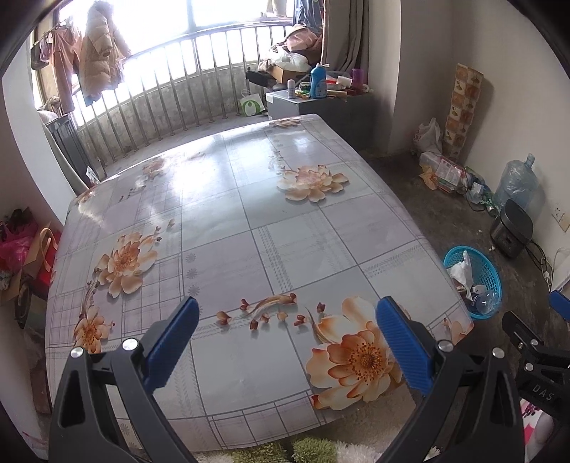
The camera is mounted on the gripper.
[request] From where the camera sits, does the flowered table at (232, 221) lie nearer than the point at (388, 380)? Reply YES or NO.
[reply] NO
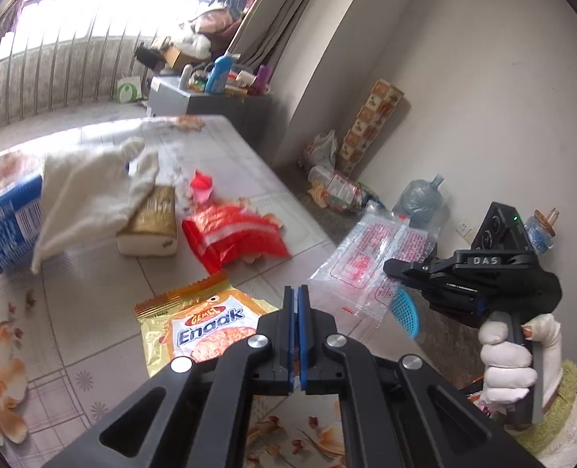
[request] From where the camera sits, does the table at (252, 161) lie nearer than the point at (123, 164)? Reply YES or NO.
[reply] NO
